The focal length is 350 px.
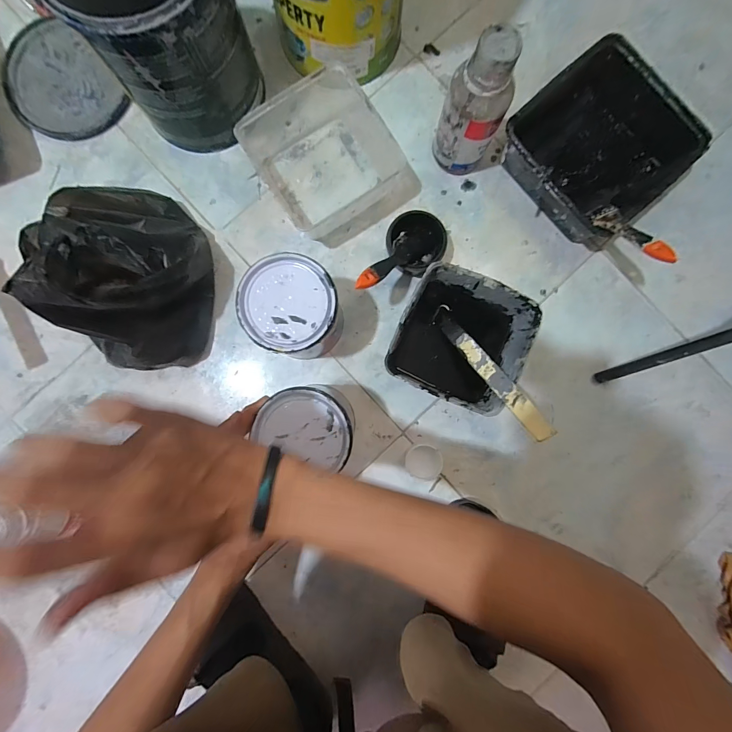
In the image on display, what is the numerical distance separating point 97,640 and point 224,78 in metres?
0.760

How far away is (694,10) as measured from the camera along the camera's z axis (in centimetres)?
51.5

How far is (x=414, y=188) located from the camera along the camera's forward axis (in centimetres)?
51.2

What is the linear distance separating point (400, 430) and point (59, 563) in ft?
1.264

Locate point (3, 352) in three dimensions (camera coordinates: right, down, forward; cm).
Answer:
(-51.1, -2.0, 49.4)

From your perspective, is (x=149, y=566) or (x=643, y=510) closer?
(x=149, y=566)

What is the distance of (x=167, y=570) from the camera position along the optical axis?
217 millimetres

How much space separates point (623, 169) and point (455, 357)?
1.230ft

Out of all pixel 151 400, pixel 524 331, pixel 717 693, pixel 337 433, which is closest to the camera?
pixel 717 693

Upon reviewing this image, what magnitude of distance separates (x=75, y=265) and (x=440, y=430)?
1.609ft

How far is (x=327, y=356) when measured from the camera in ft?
1.642

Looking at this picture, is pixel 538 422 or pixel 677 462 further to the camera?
pixel 677 462

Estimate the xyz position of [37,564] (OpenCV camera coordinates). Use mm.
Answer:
(-154, 93, 164)

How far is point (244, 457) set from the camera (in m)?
0.238

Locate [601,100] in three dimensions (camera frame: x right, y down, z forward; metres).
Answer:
(0.341, -0.384, 0.507)

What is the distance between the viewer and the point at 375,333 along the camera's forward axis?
507 mm

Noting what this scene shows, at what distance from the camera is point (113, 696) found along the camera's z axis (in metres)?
0.291

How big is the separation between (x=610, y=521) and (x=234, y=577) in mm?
503

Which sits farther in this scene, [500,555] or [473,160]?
[473,160]

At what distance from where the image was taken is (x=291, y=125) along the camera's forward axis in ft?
1.571

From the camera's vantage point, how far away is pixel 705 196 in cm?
51.4

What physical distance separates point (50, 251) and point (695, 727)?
1.894ft

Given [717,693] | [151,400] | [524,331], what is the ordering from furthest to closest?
[151,400] > [524,331] > [717,693]
